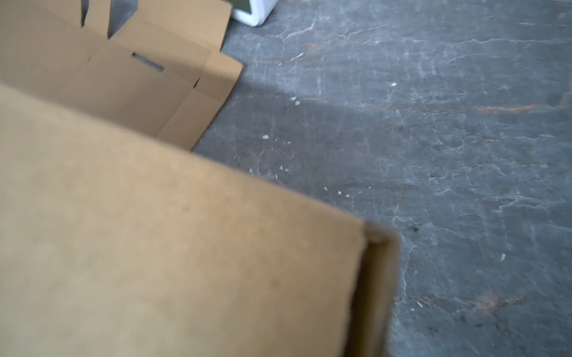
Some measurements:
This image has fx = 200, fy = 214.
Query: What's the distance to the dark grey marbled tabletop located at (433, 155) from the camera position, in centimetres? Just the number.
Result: 19.4
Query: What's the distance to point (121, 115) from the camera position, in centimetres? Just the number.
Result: 24.1
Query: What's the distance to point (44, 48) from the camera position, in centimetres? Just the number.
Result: 28.9
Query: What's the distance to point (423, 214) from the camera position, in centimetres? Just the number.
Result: 17.9
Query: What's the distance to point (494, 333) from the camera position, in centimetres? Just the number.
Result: 15.1
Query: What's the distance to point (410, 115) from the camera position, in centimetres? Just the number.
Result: 20.8
